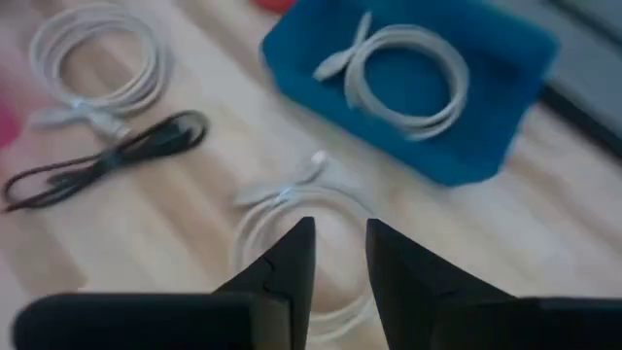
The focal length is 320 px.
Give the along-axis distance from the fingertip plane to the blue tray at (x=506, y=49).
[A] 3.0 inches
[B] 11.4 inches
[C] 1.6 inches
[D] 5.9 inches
B

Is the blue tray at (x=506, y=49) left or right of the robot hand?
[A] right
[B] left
A

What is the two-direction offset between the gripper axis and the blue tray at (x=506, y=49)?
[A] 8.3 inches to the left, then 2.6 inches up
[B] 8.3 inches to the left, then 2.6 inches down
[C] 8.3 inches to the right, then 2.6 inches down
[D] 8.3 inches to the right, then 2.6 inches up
D

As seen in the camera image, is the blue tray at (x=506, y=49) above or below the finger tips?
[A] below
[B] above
B

